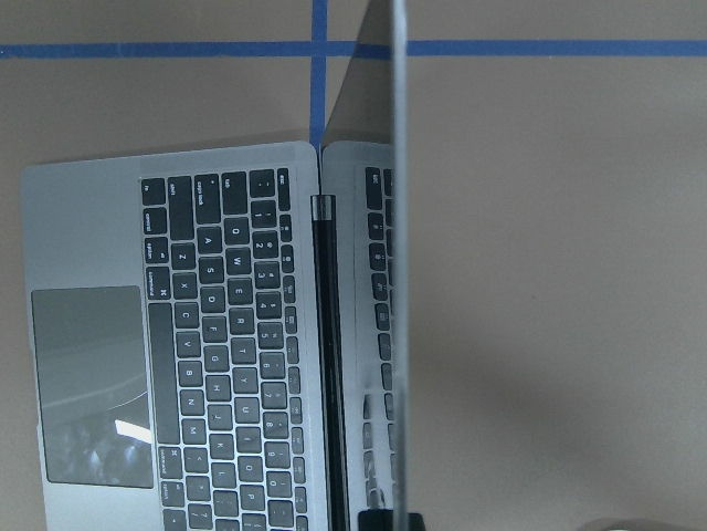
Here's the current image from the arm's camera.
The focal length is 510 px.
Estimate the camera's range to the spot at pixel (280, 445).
34.2 cm

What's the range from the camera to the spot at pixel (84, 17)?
35.0 cm

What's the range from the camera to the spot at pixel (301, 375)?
34.0 cm

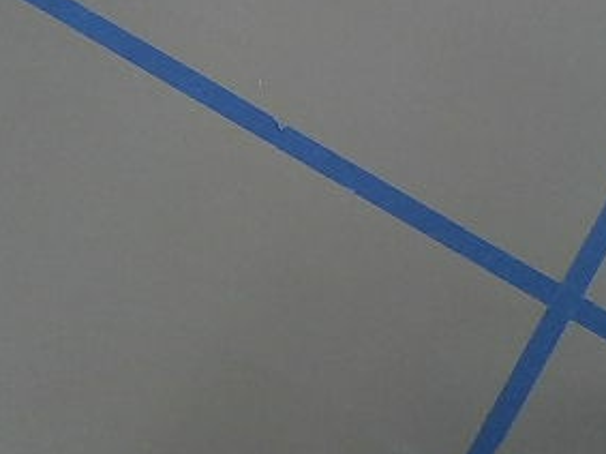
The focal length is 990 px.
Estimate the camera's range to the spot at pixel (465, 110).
39.7 cm

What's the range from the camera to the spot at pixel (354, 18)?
39.9 cm

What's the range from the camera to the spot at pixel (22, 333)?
40.5 cm

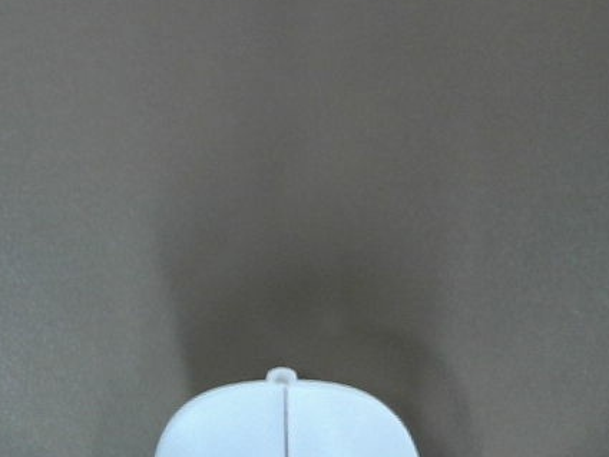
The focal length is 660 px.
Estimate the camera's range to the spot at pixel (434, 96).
13.3 cm

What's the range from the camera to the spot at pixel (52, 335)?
14.8 cm

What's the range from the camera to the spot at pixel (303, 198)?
13.9 cm

